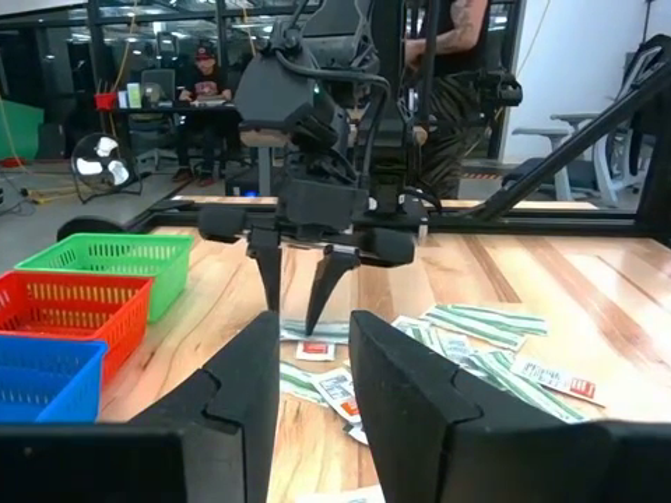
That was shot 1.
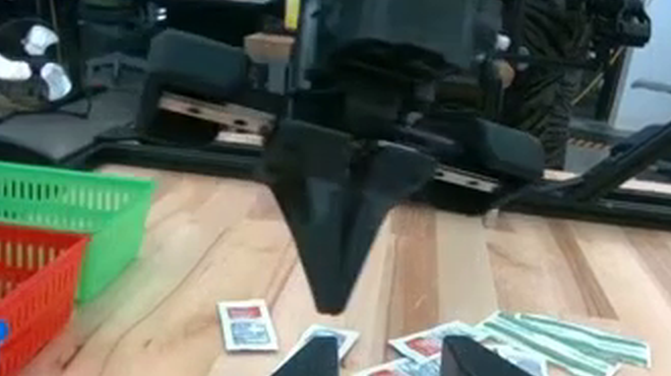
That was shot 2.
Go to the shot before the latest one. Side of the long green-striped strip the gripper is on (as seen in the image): left
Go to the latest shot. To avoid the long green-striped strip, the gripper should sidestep left.
